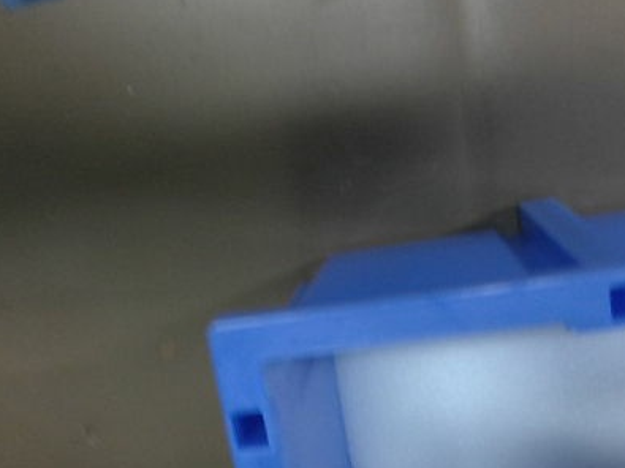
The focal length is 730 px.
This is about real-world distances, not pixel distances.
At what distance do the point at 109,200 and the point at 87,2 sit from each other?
0.081 meters

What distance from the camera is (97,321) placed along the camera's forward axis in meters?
0.328

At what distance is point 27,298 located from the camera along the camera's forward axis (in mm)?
331

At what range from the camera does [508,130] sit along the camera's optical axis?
0.957 ft

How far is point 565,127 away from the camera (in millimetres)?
289

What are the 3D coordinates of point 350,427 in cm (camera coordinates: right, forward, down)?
(1.5, 29.2, 7.8)

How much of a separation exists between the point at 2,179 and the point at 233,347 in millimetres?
190

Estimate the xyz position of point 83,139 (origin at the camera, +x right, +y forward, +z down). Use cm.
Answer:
(-9.7, 31.5, -4.0)

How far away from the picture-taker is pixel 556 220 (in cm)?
26.0

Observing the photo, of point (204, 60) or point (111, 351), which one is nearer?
point (204, 60)

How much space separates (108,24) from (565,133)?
0.622ft

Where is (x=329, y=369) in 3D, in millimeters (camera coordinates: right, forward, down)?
(7, 277, 52)

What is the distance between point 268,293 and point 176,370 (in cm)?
5.6

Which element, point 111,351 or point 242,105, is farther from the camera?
point 111,351

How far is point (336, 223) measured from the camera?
0.307 meters

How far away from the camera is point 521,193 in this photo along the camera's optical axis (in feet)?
0.966

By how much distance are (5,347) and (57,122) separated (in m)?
0.106

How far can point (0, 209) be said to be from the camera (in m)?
0.325

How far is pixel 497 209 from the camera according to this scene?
11.69 inches

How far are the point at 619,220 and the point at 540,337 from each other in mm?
53

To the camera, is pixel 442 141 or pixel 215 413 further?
pixel 215 413
